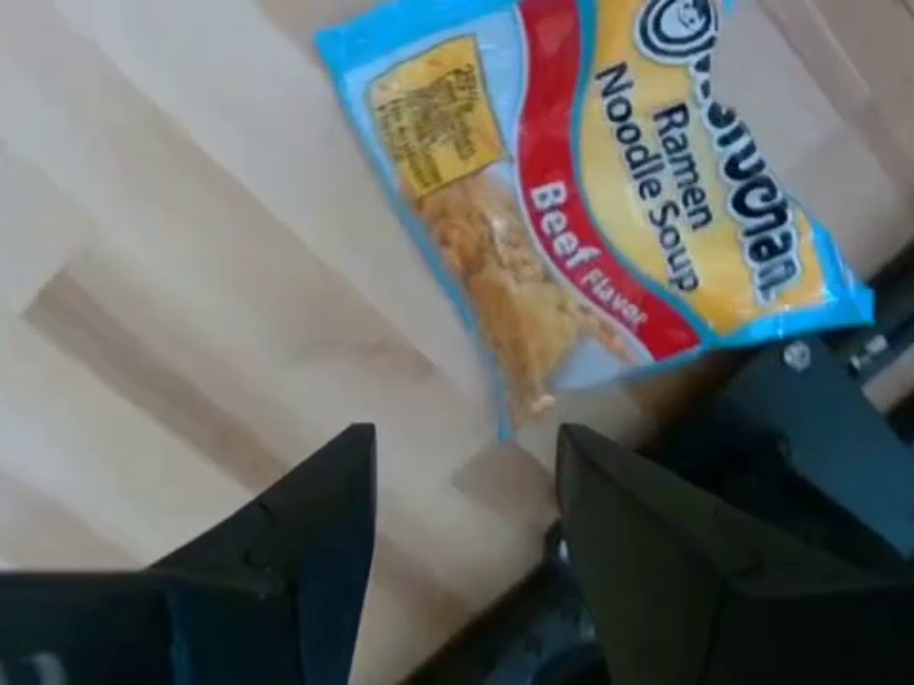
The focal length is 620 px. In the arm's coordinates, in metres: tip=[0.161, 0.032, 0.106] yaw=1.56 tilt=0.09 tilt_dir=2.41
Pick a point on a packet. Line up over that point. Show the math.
Packet: at (625, 250)
Spot straight below the gripper: (423, 305)
Error right in the picture: about 0.053 m
Error up in the picture: about 0.026 m
Picture right, in the arm's axes = (cos(yaw), sin(yaw)) = (cos(1.56), sin(1.56)) = (0.011, 1.000)
Picture up, in the arm's axes = (-sin(yaw), cos(yaw)) = (-1.000, 0.011)
Move = error right * picture right + error up * picture up = 0.053 * (0.011, 1.000) + 0.026 * (-1.000, 0.011) = (-0.025, 0.053) m
New position = tip + move = (0.161, 0.032) + (-0.025, 0.053) = (0.136, 0.085) m
Distance to move = sqrt((-0.025)^2 + 0.053^2) = 0.059 m
Lined up already (within 0.02 m)? 0.059 >= 0.02, so no
